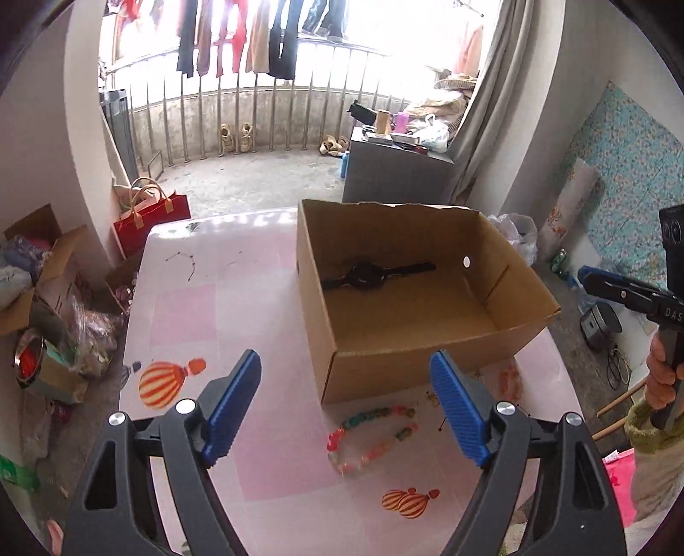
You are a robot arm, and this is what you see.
[INFO] camera-to-pixel (382, 147) distance: 1156 mm
[INFO] pixel (398, 220) depth value: 351 mm
[INFO] pixel (404, 470) range from camera: 206 mm
[INFO] which farther pixel (229, 91) or pixel (183, 258): pixel (229, 91)
[INFO] pixel (292, 267) depth value: 372 mm
[INFO] Euclidean distance pixel (183, 258) to pixel (398, 220): 327 mm
